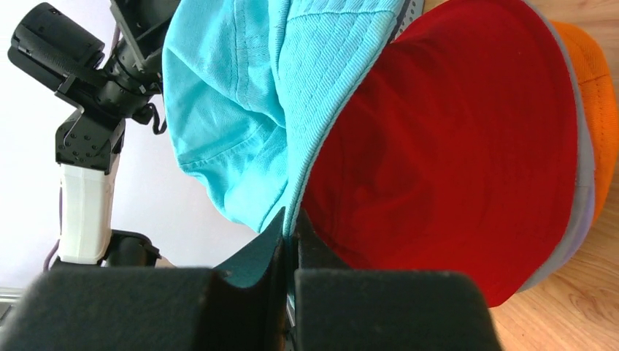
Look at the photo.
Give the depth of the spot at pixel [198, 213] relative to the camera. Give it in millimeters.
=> 903 mm
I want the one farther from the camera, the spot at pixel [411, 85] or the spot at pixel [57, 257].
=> the spot at pixel [57, 257]
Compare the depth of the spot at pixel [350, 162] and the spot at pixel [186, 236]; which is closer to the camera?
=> the spot at pixel [350, 162]
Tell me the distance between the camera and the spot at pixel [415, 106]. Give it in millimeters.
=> 188 mm
